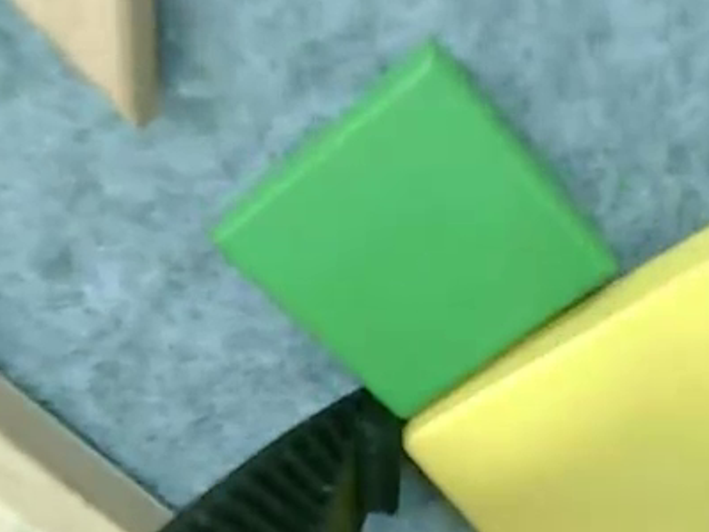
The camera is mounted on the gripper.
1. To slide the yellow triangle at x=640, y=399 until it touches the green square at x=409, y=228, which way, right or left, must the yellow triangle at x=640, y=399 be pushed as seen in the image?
left
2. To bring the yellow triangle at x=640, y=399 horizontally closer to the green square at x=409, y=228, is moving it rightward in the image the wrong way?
yes
